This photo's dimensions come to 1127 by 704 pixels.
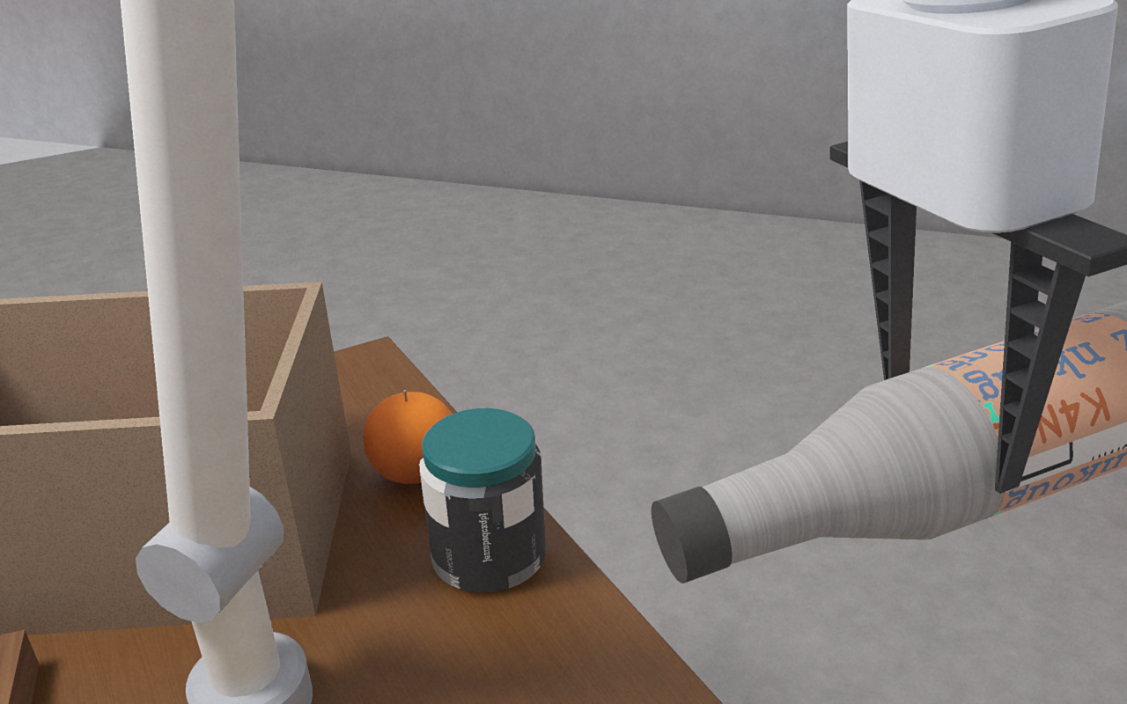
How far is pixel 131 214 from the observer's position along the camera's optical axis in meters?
3.883

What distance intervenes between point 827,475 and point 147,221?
307 mm

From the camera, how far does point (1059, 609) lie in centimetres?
189.0

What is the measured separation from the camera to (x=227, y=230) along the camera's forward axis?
0.440 metres

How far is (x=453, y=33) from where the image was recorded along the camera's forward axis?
12.346ft

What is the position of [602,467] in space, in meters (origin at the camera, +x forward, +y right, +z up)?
(2.332, 0.094, -0.277)

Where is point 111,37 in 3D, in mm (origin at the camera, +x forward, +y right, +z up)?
(4334, -2008, 1398)

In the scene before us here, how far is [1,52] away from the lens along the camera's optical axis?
4.596 metres

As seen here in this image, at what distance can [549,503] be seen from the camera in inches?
87.39

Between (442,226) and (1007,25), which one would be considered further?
(442,226)

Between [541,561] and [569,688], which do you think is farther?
[541,561]

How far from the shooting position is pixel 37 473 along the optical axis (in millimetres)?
625

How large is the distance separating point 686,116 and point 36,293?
2344mm

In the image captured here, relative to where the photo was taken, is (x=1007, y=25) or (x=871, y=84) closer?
(x=1007, y=25)

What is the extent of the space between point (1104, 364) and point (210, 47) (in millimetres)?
361

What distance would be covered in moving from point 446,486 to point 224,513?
0.177 metres

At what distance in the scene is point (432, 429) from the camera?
0.703 m
